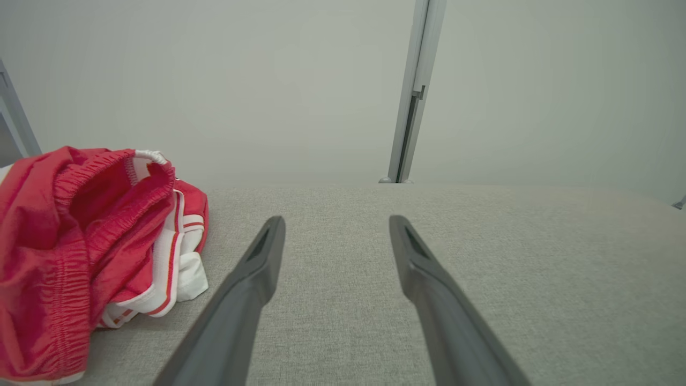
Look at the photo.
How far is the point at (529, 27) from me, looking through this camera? The camera is separated from the point at (529, 27) by 61.2 centimetres.
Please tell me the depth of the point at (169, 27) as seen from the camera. Looking through the camera, the point at (169, 27) is about 56.6 centimetres away.
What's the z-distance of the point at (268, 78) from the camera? Looking through the camera, the point at (268, 78) is about 63.9 centimetres away.
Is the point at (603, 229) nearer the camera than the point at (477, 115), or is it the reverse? Comparing how far the point at (603, 229) and the point at (477, 115) are from the camera, the nearer is the point at (603, 229).
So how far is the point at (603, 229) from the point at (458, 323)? The distance of the point at (603, 229) from the point at (458, 323) is about 46.4 centimetres.
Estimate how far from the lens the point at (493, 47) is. The point at (493, 47) has a depth from the camera of 63.1 centimetres.
